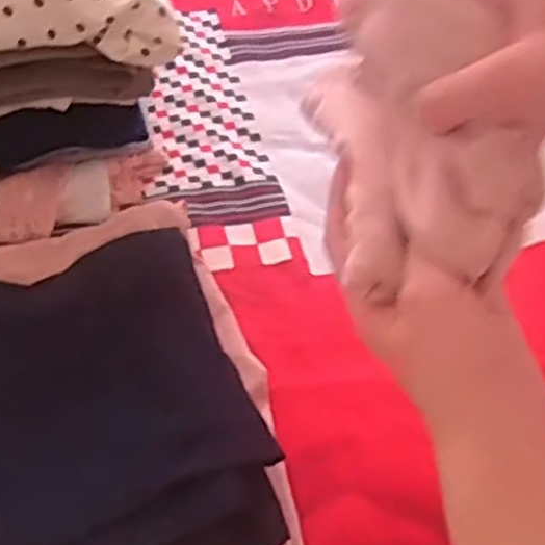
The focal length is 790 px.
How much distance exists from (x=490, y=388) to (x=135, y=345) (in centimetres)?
30.7

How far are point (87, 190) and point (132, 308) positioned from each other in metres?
0.15

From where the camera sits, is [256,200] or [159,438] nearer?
[159,438]

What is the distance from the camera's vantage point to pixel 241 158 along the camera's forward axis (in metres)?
0.77

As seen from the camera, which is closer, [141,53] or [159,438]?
[159,438]

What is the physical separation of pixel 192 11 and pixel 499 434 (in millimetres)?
705

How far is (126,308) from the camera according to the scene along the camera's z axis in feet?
1.96

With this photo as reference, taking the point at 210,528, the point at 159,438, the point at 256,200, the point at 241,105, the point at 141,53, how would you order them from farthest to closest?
the point at 241,105
the point at 256,200
the point at 141,53
the point at 159,438
the point at 210,528

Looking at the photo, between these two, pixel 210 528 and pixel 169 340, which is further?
pixel 169 340

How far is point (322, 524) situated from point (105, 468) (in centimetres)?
15.4

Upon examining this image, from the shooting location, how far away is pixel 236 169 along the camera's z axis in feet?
2.49

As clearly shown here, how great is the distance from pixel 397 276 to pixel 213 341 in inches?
9.30

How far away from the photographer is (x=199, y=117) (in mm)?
803

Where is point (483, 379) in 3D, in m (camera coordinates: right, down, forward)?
(0.089, 0.045, 0.345)

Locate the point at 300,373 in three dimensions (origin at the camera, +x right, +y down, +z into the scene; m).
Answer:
(0.020, 0.079, 0.619)

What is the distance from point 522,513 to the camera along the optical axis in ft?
1.06

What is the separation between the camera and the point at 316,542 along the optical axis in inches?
21.41

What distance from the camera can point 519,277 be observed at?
0.71m

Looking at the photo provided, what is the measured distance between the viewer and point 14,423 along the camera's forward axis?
0.54 meters

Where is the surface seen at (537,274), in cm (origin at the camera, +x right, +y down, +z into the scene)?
(23.1, 0.1, 71.4)

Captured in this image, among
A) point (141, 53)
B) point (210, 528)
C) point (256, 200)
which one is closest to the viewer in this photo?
point (210, 528)

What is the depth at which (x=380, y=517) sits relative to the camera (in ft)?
1.87

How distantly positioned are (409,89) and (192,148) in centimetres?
43.9
